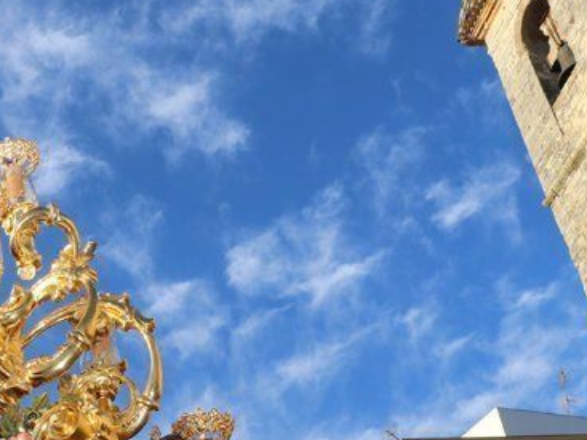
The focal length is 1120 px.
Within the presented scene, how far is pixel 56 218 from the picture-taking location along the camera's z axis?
6847 mm

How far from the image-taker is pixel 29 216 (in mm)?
6808

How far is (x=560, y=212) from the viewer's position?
24.3 meters

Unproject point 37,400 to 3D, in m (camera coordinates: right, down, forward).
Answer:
(-1.34, 0.95, 5.73)

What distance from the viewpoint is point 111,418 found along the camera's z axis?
580 centimetres

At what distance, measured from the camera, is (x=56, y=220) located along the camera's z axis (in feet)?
22.5

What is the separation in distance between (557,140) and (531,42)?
3.12 meters

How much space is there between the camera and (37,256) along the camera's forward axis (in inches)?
269

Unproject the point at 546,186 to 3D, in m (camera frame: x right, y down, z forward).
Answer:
(5.40, -0.71, 25.00)

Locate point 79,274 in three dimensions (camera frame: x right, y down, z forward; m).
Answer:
(-1.28, 0.32, 6.57)

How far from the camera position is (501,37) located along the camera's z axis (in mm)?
27293

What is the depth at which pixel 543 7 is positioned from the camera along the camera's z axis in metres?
26.5

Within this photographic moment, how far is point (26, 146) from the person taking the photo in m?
7.31

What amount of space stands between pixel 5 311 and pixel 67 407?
1.07 meters
